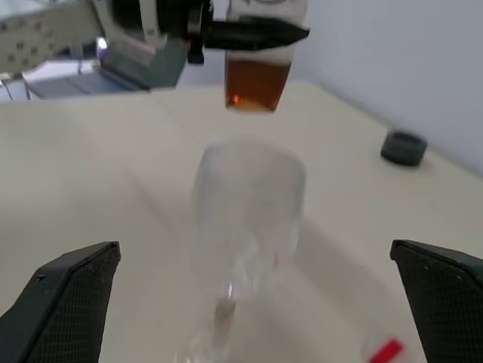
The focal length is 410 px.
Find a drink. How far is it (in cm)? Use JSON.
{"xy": [244, 89], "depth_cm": 33.2}
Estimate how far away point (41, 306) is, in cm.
6.7
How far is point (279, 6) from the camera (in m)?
0.272
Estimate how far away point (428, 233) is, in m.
0.466
